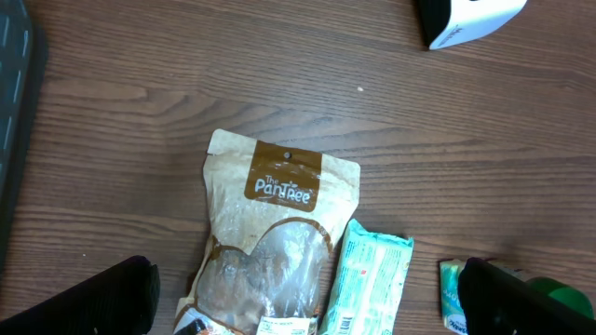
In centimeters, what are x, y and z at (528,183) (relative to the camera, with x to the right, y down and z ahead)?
(28.1, 1.9, 36.7)

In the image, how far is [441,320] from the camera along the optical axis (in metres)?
0.349

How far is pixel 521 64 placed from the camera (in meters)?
0.364

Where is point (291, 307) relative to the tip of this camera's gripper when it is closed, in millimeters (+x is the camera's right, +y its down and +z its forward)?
(-6, 98, 190)

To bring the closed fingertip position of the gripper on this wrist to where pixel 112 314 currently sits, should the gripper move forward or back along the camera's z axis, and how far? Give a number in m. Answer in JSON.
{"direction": "back", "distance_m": 0.020}

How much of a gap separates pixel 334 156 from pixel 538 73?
0.281 m

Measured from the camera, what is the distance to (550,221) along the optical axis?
0.373 metres

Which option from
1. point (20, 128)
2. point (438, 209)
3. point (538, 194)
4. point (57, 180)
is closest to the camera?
point (20, 128)

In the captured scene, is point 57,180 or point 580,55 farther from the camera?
point 580,55

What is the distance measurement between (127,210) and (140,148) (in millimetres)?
61

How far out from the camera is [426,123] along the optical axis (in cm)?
34.2

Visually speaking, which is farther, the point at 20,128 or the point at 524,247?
the point at 524,247

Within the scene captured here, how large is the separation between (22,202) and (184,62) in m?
0.196

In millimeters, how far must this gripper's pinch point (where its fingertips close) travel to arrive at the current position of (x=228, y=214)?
188

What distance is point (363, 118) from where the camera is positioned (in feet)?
1.081

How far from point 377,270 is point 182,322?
0.194 m

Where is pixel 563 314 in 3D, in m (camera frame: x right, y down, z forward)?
(0.054, 0.030, 0.062)

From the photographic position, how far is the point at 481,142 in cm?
35.5

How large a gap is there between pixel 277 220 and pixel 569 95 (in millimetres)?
397

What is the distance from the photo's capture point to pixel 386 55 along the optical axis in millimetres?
334

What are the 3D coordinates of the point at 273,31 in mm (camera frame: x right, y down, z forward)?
(-27, -142, 312)

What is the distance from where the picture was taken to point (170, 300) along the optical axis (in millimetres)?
297

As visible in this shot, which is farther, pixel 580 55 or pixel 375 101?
pixel 580 55

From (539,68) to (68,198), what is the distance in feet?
1.776

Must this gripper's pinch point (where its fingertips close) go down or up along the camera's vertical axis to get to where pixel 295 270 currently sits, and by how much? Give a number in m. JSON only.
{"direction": "down", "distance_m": 0.064}

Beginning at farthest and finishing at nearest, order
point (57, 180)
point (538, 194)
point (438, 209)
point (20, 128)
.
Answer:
1. point (538, 194)
2. point (438, 209)
3. point (57, 180)
4. point (20, 128)

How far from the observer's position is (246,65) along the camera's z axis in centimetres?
30.8
